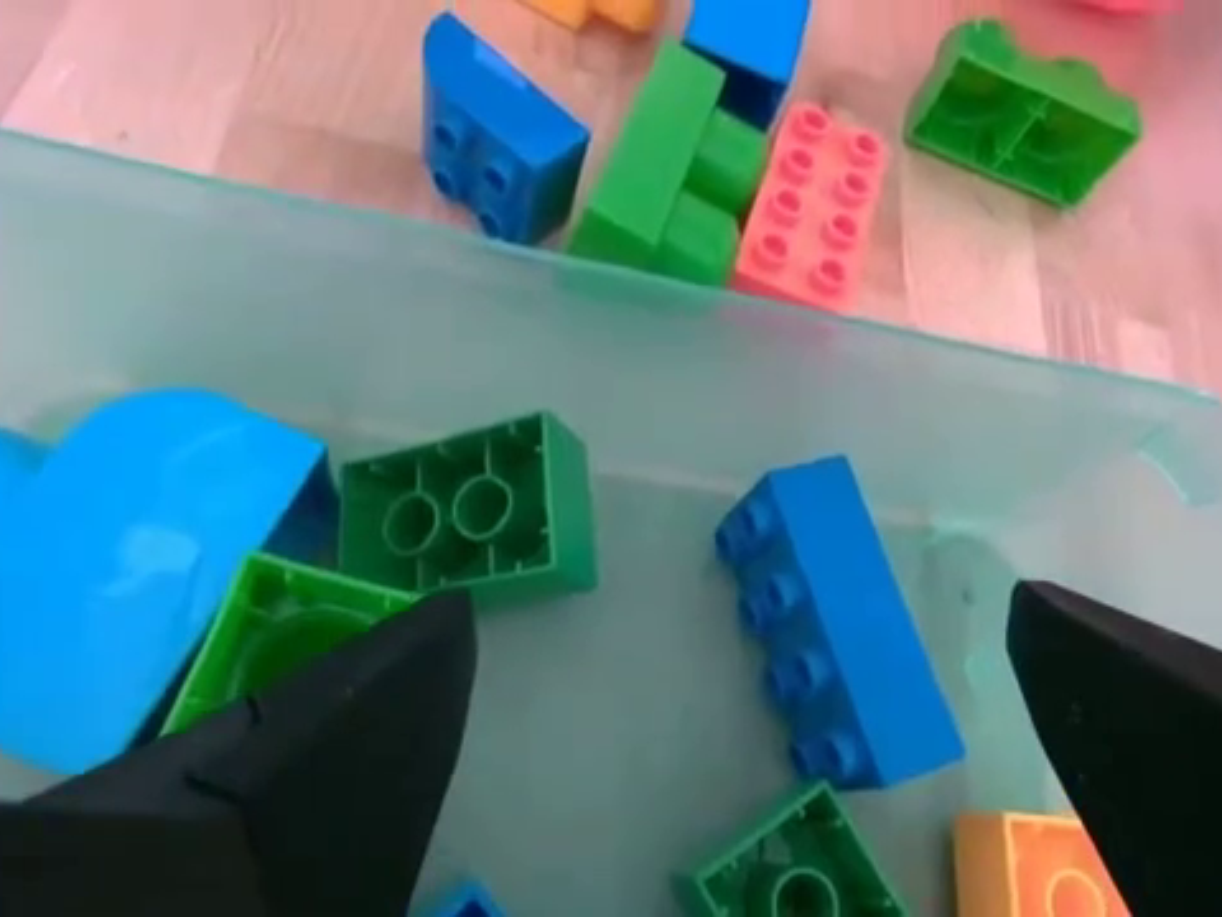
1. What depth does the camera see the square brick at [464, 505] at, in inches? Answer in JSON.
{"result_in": 6.3}
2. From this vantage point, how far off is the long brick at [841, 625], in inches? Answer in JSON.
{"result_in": 6.4}
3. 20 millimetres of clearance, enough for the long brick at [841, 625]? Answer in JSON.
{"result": false}
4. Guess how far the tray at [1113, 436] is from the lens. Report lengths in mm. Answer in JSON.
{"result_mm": 172}
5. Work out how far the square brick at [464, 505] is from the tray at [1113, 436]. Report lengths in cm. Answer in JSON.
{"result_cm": 13.4}
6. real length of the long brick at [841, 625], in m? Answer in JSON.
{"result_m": 0.064}
